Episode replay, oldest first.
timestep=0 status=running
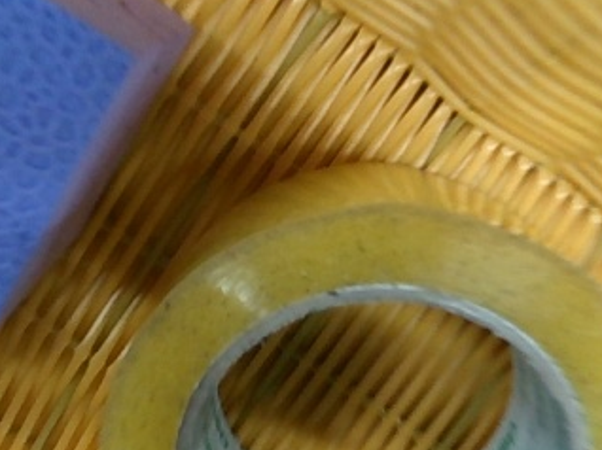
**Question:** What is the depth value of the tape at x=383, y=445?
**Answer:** 18.3 centimetres

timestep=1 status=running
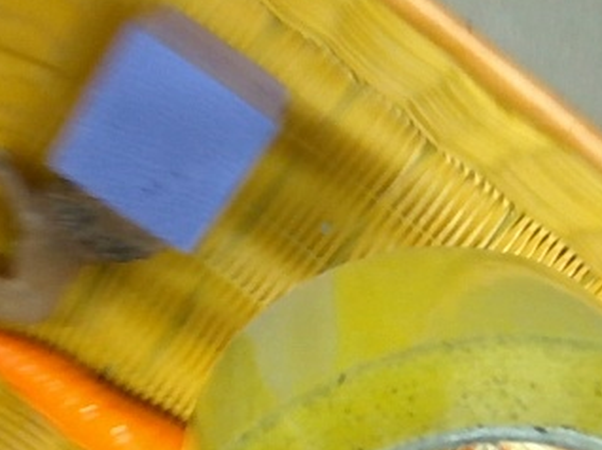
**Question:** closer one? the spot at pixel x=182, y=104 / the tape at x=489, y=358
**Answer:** the tape at x=489, y=358

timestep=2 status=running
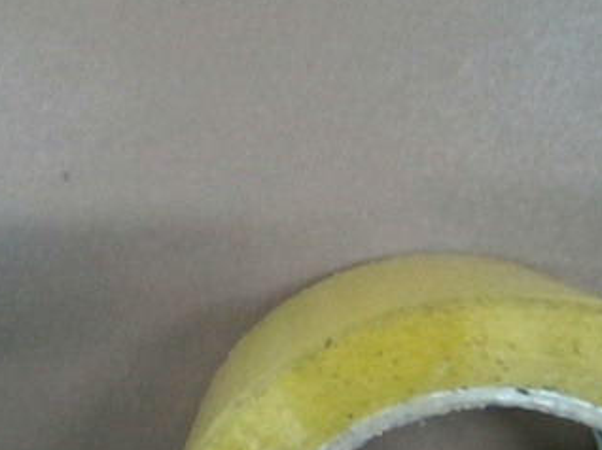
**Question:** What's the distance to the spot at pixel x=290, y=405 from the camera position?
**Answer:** 10.8 centimetres

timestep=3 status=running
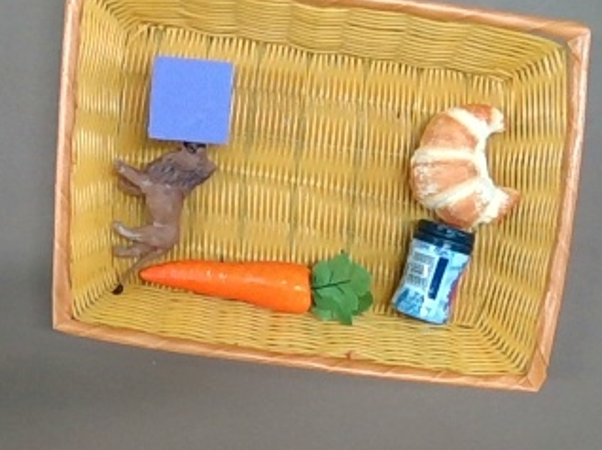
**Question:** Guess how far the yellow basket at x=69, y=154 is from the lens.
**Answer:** 53.7 centimetres

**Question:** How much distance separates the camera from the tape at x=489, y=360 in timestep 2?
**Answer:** 10.7 centimetres

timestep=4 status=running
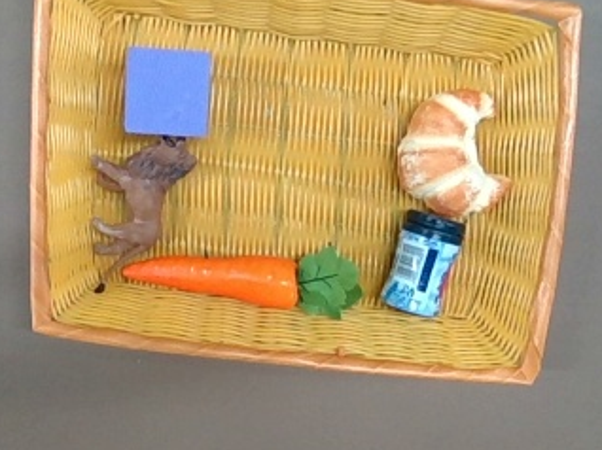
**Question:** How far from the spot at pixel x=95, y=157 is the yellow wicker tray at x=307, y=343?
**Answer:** 21.7 centimetres

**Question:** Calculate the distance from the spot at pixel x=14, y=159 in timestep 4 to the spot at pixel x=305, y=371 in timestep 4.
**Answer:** 29.3 centimetres

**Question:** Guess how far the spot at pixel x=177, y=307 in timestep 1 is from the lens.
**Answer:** 33.5 centimetres

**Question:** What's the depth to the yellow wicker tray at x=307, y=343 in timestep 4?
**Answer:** 56.6 centimetres

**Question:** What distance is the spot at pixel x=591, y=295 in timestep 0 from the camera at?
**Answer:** 12.5 centimetres

